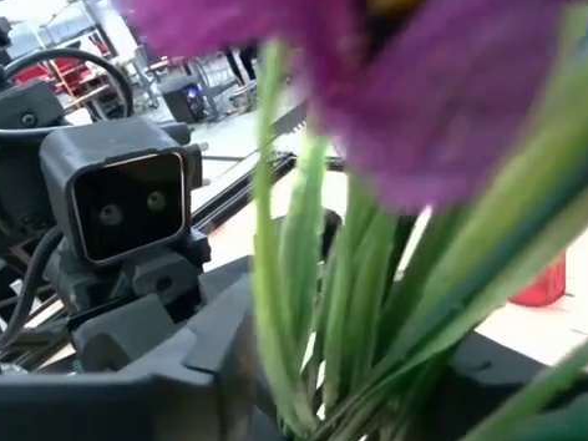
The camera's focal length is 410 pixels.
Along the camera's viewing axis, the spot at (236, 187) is 79.5 cm out.
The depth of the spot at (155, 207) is 16.4 cm.
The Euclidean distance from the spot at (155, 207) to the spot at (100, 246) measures 2.6 cm.
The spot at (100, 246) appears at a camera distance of 15.4 cm.
